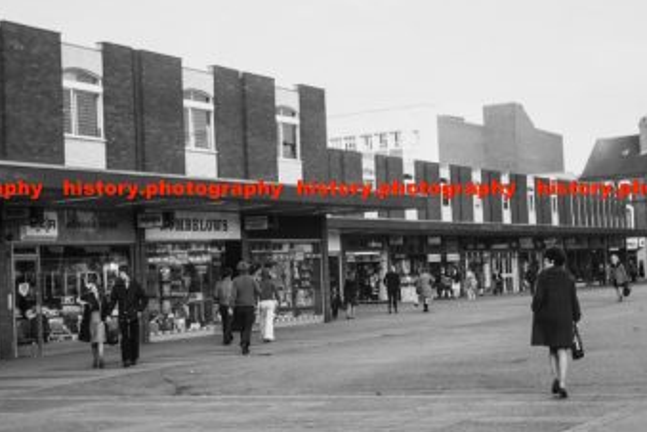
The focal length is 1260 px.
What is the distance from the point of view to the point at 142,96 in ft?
104

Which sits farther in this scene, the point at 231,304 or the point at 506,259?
the point at 506,259

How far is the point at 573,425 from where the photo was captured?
11.9m

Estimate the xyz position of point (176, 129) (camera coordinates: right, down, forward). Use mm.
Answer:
(-3890, -2298, 33117)

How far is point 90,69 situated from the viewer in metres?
29.9

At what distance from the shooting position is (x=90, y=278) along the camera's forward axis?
29.5 m

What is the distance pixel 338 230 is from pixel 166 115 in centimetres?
1525

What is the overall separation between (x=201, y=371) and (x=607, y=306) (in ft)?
73.3

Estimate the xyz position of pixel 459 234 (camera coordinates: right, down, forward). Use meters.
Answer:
(6.41, 0.86, 59.69)

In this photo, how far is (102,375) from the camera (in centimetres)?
2152

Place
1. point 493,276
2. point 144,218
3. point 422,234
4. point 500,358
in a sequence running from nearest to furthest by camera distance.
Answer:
point 500,358 → point 144,218 → point 422,234 → point 493,276

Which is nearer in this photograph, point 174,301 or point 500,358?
point 500,358

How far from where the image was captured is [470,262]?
6369cm

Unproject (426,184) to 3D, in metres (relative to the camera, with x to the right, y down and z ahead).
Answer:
(4.53, -1.39, 55.40)

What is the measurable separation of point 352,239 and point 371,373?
110 ft

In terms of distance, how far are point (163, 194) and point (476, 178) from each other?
3789cm

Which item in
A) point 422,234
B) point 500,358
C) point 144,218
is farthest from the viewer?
point 422,234

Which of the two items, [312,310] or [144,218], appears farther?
[312,310]

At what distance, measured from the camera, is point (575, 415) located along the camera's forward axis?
12.7 metres

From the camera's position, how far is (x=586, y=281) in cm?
8052

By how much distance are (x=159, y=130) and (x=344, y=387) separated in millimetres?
16398

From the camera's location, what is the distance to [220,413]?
48.0 ft

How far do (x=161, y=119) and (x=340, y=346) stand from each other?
371 inches
